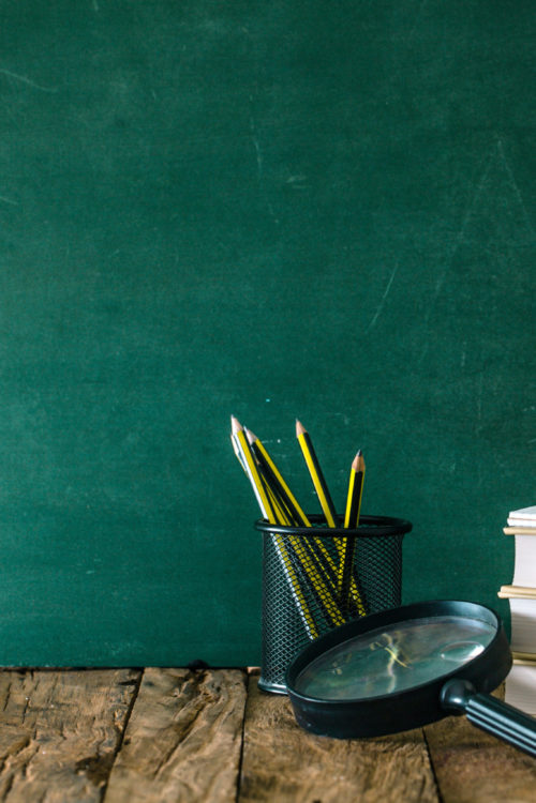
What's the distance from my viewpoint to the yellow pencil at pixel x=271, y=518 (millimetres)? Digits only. 754
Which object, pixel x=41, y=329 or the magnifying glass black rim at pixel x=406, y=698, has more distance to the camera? pixel x=41, y=329
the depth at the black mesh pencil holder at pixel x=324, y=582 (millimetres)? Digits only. 738
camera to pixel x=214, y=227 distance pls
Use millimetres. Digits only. 819
